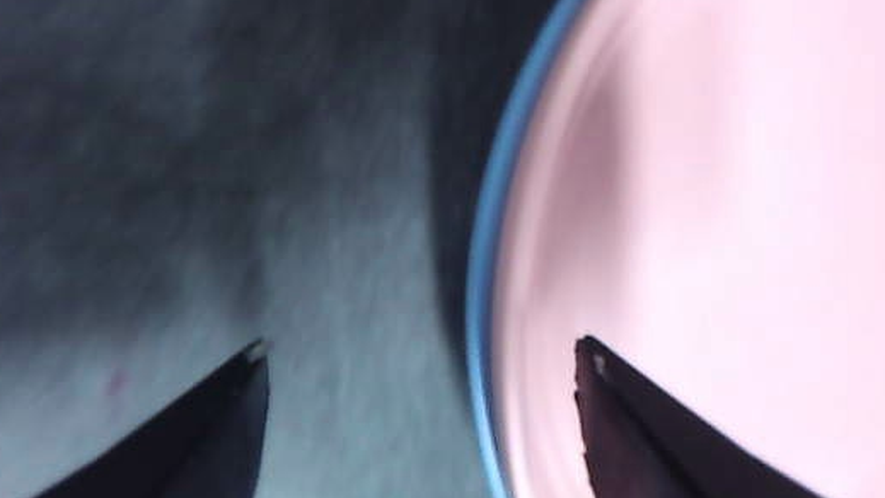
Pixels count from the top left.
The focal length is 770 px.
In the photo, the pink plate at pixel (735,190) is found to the right of the gripper.
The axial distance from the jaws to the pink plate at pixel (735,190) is 0.055 m.
